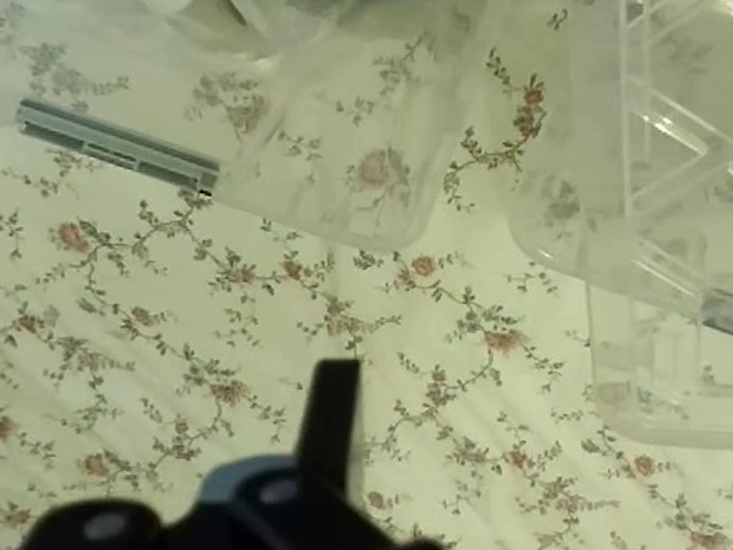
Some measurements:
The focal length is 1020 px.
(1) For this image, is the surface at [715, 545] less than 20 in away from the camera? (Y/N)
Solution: N.
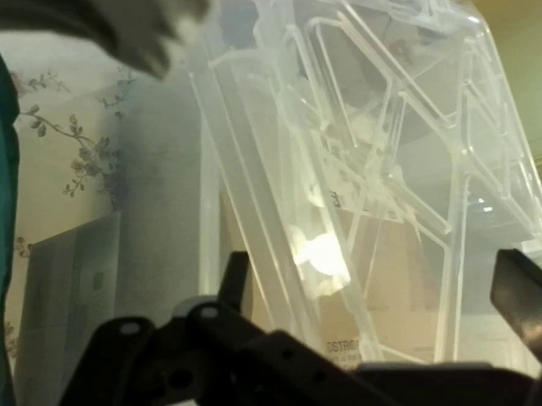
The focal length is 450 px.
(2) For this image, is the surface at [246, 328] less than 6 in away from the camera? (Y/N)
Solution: Y.
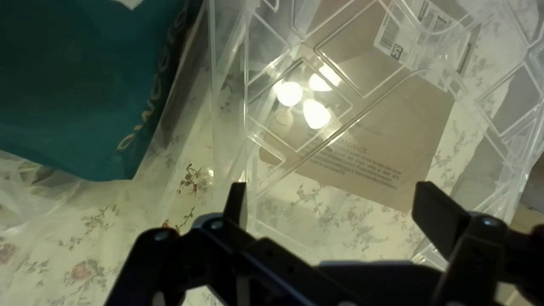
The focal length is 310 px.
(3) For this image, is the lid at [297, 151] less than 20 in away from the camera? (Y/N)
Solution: Y.
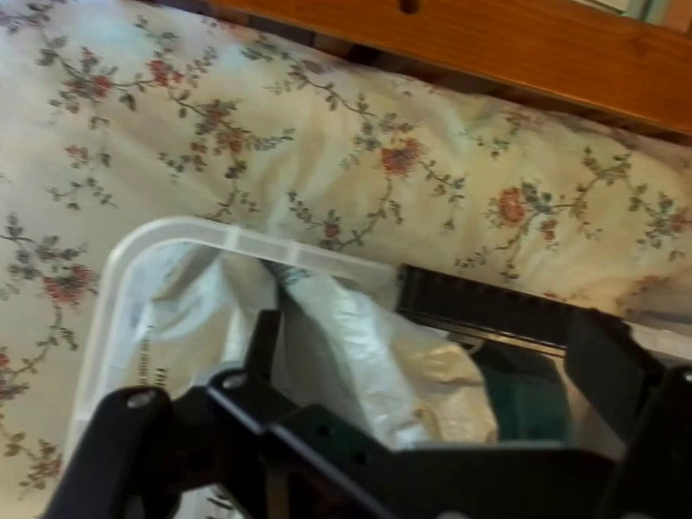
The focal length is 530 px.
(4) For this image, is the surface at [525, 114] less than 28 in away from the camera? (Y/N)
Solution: Y.
